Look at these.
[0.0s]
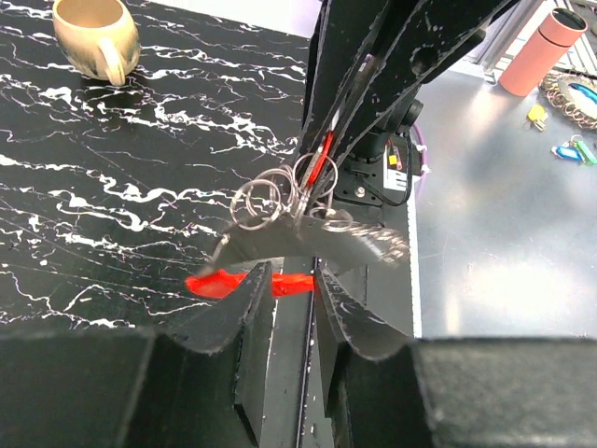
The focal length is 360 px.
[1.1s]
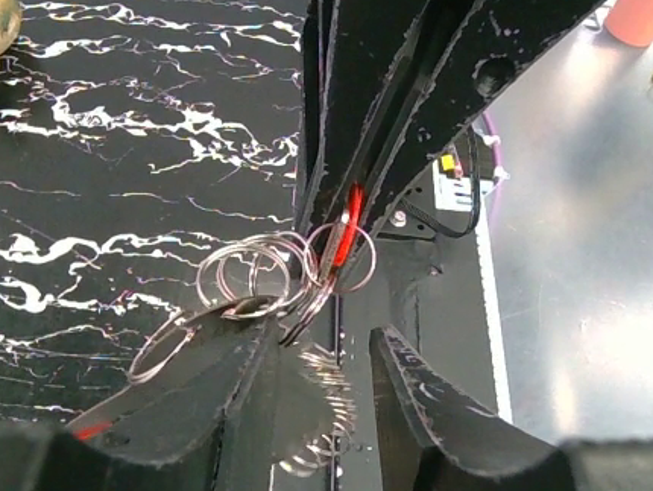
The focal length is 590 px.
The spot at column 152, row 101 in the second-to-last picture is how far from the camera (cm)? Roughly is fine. 53 centimetres, roughly.
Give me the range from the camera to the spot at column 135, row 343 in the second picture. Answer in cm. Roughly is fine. Roughly 42 centimetres from the viewpoint.
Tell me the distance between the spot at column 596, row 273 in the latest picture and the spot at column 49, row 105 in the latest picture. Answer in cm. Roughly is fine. Somewhere around 50 centimetres.
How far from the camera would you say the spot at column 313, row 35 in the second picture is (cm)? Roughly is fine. It's roughly 15 centimetres from the lens.
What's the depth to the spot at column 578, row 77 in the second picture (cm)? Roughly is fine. I'd say 66 centimetres.
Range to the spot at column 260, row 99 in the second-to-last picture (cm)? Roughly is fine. I'd say 57 centimetres.
